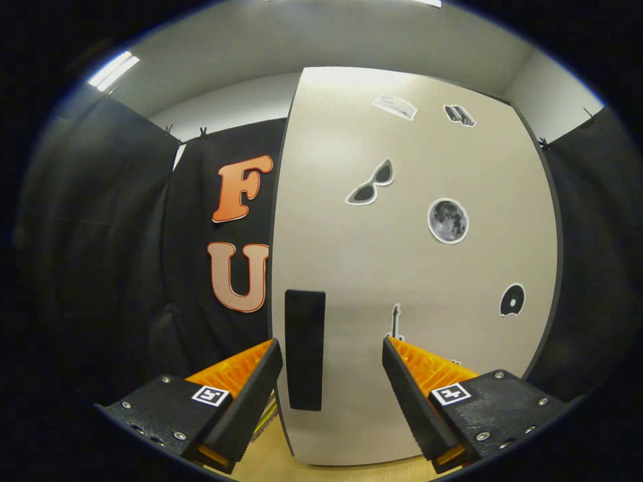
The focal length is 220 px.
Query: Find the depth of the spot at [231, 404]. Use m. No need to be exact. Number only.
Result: 0.06
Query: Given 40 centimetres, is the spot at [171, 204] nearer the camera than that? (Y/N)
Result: N
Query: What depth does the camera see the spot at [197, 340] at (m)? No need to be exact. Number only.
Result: 0.83
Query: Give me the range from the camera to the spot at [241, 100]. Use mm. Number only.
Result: 1106
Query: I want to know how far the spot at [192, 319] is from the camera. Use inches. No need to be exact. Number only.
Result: 33
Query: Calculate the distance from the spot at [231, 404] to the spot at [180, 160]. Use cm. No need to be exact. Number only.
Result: 130
